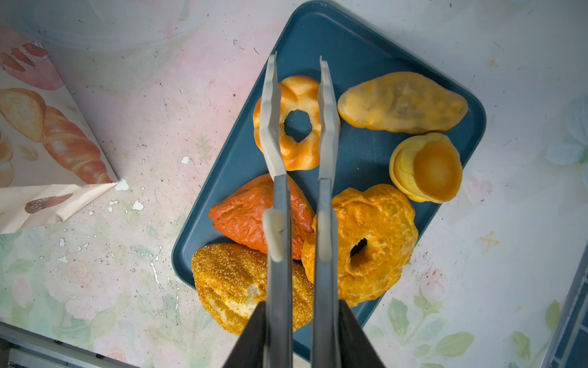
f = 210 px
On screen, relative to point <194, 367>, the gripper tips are higher.
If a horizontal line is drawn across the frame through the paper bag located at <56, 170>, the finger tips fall below it.
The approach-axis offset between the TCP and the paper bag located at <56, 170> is 15.4 centimetres.
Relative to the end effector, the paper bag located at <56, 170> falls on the left.
